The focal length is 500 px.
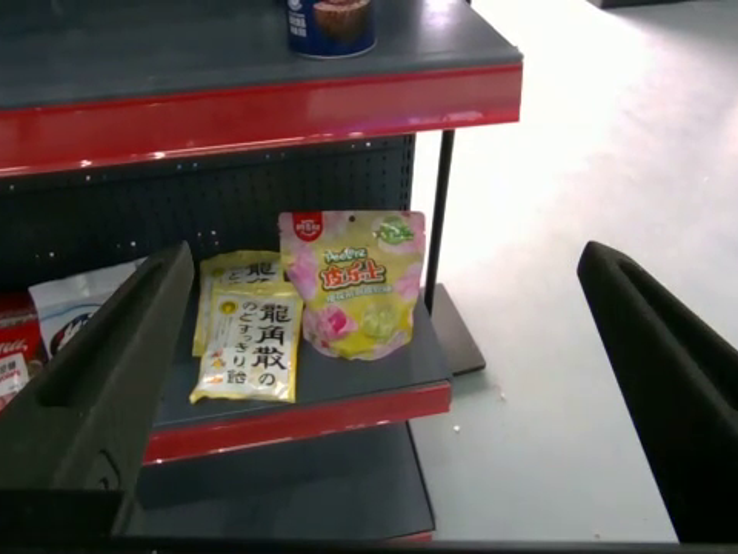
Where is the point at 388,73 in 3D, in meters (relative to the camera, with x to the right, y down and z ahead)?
(0.013, -0.137, 0.342)

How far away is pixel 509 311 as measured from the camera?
4.666 feet

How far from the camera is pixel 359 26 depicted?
13.61 inches

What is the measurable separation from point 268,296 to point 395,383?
8.75 inches

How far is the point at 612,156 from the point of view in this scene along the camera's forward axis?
6.420 ft

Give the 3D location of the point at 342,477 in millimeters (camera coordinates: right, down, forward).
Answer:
(-52, 389, 977)

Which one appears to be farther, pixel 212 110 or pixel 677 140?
pixel 677 140

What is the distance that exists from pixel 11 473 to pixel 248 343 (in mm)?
614

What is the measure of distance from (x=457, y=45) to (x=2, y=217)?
655mm

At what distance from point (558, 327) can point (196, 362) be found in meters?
1.035

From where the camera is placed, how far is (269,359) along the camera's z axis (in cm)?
65.0

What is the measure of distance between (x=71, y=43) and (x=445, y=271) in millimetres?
1235

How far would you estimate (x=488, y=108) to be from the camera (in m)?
0.364

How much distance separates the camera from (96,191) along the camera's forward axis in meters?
0.684

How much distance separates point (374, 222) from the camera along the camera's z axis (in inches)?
23.04

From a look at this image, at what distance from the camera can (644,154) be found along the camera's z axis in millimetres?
1974

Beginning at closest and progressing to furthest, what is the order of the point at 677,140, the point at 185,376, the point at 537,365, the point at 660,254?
the point at 185,376
the point at 537,365
the point at 660,254
the point at 677,140

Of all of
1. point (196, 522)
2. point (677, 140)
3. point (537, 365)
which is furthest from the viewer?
point (677, 140)

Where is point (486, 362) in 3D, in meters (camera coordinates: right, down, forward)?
(0.298, 0.217, 1.296)

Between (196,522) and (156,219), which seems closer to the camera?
(156,219)

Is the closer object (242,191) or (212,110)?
(212,110)

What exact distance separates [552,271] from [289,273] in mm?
1124

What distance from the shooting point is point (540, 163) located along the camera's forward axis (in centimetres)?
190.8
